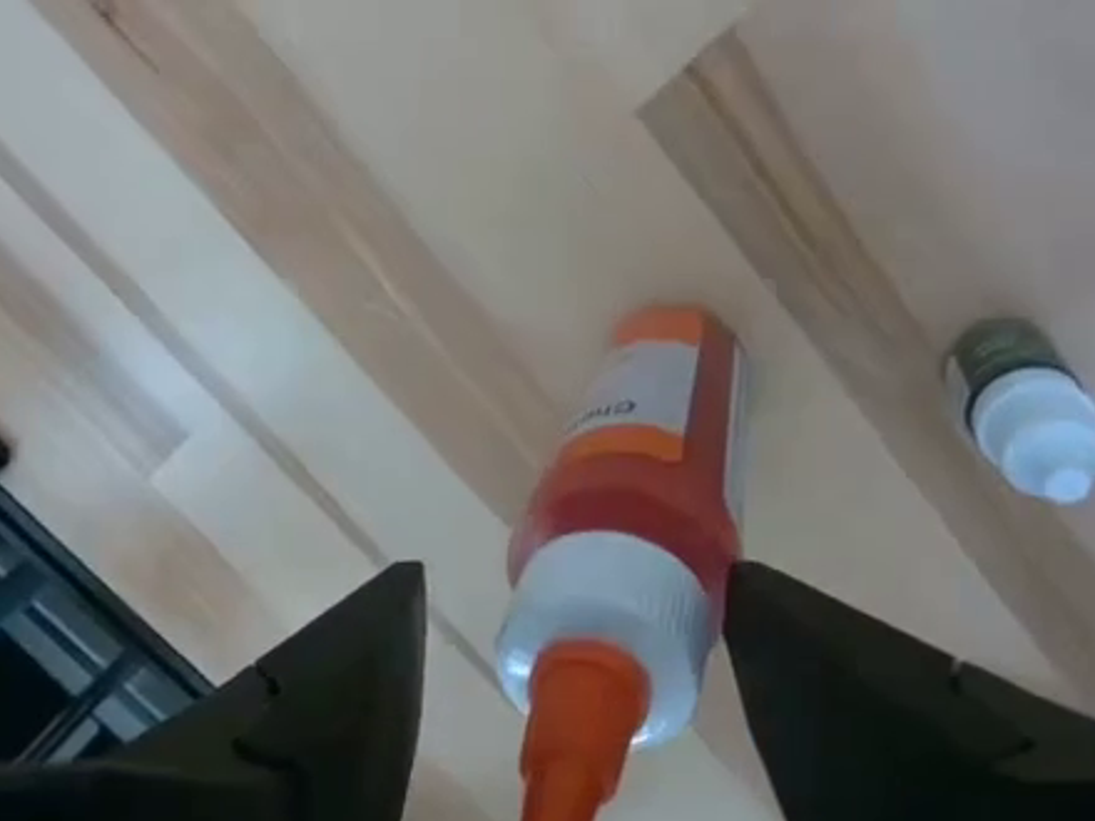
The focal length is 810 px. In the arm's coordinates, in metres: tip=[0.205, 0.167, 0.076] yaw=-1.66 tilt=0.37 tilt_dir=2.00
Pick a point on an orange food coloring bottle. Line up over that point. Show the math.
Orange food coloring bottle: pixel (628, 538)
Where the gripper would land: (577, 588)
Offset right in the image ≈ 0.006 m
Offset up in the image ≈ 0.012 m
Image right, in the arm's axes = (cos(yaw), sin(yaw)) = (cos(-1.66), sin(-1.66)) = (-0.089, -0.996)
Image up, in the arm's axes = (-sin(yaw), cos(yaw)) = (0.996, -0.089)
Move = offset right × image right + offset up × image up = 0.006 × (-0.089, -0.996) + 0.012 × (0.996, -0.089) = (0.011, -0.007) m
New position = tip + move = (0.205, 0.167) + (0.011, -0.007) = (0.216, 0.160) m
Length of the move = √(0.011² + (-0.007)²) = 0.013 m
Lined up already (within 0.02 m)? 0.013 < 0.02, so yes
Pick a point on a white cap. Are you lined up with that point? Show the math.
White cap: pixel (1019, 414)
Where the gripper would land: (577, 588)
Offset right in the image ≈ 0.060 m
Offset up in the image ≈ 0.009 m
Image right, in the arm's axes = (cos(yaw), sin(yaw)) = (cos(-1.66), sin(-1.66)) = (-0.089, -0.996)
Image up, in the arm's axes = (-sin(yaw), cos(yaw)) = (0.996, -0.089)
Move = offset right × image right + offset up × image up = 0.060 × (-0.089, -0.996) + 0.009 × (0.996, -0.089) = (0.004, -0.061) m
New position = tip + move = (0.205, 0.167) + (0.004, -0.061) = (0.209, 0.106) m
Length of the move = √(0.004² + (-0.061)²) = 0.061 m
Lined up (within 0.02 m)? 0.061 ≥ 0.02, so no
